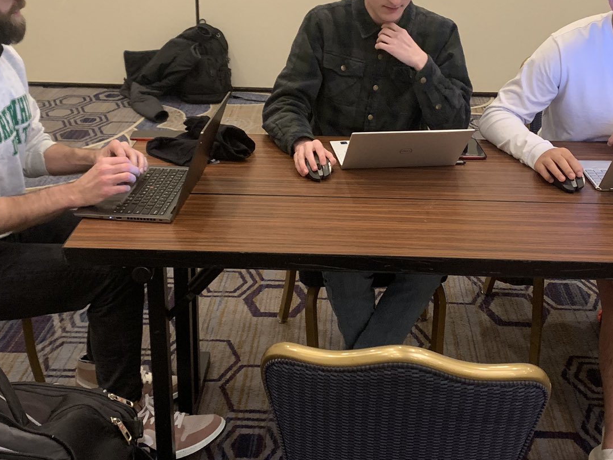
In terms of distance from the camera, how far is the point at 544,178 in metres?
1.79

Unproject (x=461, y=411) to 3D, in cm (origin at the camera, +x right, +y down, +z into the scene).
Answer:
(20, 23, 101)

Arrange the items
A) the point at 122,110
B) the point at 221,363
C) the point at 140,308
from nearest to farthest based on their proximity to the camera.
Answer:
the point at 140,308
the point at 221,363
the point at 122,110

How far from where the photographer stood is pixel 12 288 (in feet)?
5.71

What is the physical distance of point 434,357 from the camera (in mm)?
973

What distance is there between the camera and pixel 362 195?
1704 mm

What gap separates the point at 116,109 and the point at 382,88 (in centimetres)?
271

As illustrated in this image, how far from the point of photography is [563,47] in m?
2.02

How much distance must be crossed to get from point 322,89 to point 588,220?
33.4 inches

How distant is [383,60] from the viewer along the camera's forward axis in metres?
2.08

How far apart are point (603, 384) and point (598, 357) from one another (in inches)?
12.9

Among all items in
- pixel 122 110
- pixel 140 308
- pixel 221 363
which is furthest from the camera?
pixel 122 110

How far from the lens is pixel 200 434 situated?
1.99m

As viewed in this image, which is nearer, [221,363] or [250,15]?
[221,363]

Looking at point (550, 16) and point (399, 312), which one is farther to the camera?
point (550, 16)

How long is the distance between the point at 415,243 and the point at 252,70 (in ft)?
11.6

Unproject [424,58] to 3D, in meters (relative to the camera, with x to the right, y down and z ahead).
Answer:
(0.30, -0.43, 1.95)

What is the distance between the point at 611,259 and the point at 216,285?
5.29 ft

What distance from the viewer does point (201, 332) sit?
2.50 m

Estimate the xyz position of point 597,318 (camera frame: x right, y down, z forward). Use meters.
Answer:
(0.95, 0.28, 2.57)

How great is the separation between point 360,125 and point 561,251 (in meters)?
0.83

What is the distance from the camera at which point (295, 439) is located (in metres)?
1.11

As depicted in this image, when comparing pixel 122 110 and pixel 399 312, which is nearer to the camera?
pixel 399 312
